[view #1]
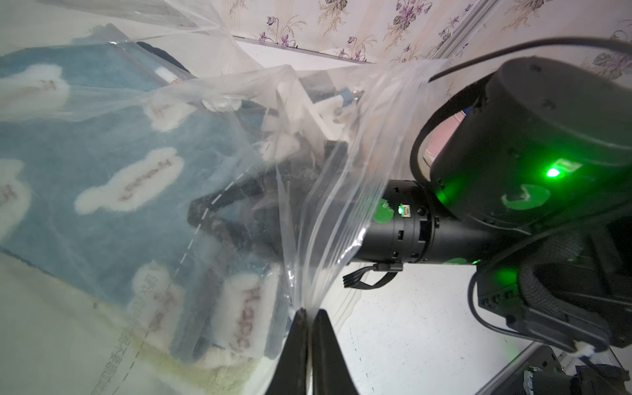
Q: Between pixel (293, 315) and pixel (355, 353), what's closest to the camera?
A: Pixel (293, 315)
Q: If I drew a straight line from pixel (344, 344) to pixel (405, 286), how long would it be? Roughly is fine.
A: 14 centimetres
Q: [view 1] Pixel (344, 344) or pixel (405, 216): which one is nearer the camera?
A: Pixel (405, 216)
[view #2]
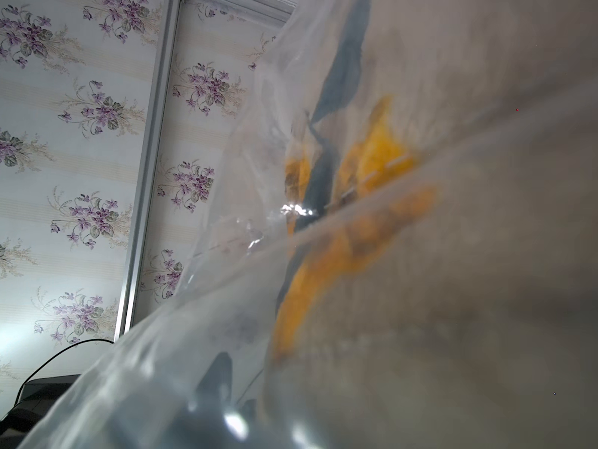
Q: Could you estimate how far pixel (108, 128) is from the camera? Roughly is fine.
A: 55 centimetres
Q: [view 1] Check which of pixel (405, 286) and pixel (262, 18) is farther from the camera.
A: Pixel (262, 18)
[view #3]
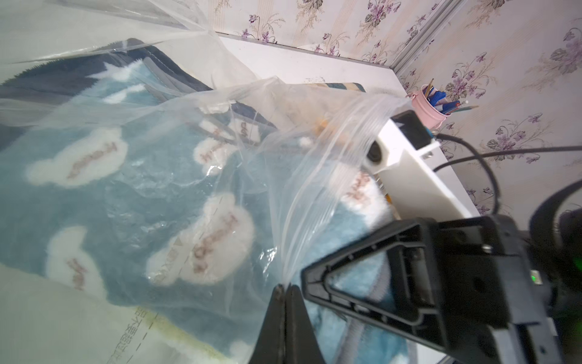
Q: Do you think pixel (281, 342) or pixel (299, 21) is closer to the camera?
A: Pixel (281, 342)
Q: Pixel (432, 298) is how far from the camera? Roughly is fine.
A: 11 centimetres
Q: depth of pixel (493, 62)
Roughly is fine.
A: 57 centimetres
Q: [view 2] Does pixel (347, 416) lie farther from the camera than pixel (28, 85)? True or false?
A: False
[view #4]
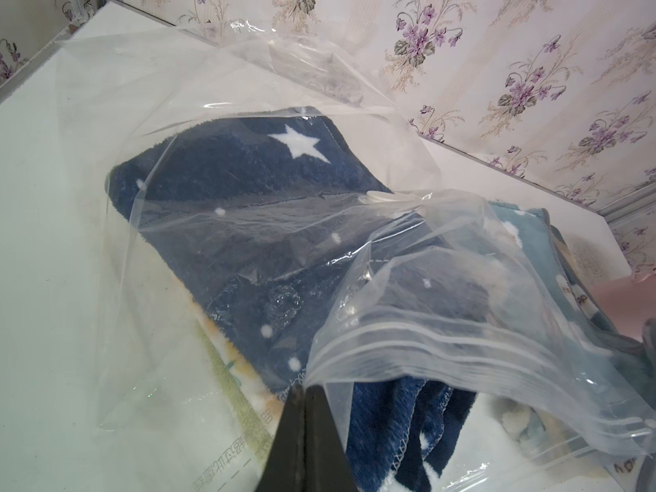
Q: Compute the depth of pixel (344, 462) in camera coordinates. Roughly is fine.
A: 6 centimetres
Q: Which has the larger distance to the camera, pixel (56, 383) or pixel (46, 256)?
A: Pixel (46, 256)
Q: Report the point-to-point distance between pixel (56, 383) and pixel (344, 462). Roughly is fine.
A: 26 centimetres
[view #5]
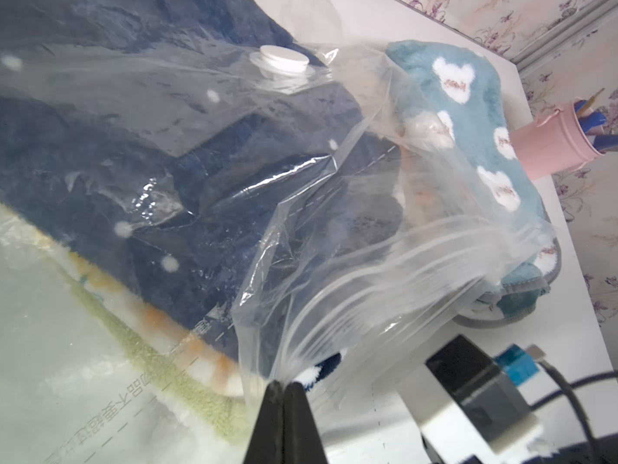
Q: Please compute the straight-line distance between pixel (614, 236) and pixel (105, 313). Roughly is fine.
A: 87 centimetres
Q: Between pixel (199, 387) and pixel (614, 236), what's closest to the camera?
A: Pixel (199, 387)
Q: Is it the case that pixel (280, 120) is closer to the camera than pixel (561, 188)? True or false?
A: True
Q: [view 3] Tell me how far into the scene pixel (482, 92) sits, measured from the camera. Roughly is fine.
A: 60 centimetres
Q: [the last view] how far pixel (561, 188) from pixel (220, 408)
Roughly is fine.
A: 83 centimetres
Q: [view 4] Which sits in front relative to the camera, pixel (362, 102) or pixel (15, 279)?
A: Pixel (15, 279)
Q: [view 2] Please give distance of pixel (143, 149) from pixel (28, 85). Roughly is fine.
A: 27 centimetres
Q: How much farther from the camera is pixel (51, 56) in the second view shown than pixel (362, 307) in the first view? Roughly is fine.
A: 18 centimetres
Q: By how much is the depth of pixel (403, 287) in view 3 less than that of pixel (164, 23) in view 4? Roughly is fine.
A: 32 centimetres
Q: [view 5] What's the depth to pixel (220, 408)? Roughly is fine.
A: 21 centimetres
